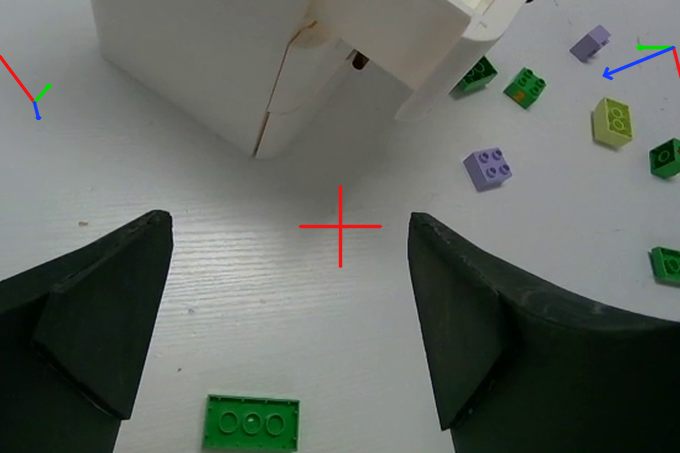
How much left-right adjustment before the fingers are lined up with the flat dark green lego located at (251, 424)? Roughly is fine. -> left by 0.03 m
